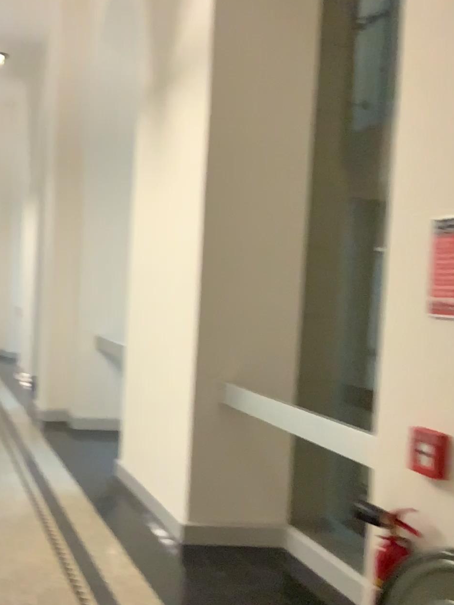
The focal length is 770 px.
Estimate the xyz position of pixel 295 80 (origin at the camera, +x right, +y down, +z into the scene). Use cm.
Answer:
(39, -126, 446)

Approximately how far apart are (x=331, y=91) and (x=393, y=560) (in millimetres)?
2934

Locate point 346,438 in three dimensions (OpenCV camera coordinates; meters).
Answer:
(0.49, 0.56, 3.21)

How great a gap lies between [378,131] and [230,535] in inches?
102

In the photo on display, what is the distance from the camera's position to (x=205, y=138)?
4.43 metres

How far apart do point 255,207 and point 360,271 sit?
2.77 ft

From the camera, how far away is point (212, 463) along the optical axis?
4473 mm

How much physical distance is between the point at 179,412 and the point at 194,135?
1.64 m

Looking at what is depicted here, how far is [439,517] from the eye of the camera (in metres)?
2.33

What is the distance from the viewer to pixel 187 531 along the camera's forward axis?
4534 millimetres

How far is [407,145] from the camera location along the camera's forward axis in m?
2.57

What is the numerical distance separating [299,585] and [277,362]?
124 centimetres

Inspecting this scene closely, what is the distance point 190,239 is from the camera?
176 inches

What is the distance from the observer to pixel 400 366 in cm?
253

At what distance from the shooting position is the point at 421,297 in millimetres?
2469

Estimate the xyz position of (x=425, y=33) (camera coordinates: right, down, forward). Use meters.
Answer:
(0.62, -0.84, 2.48)

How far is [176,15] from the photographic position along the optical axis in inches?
189
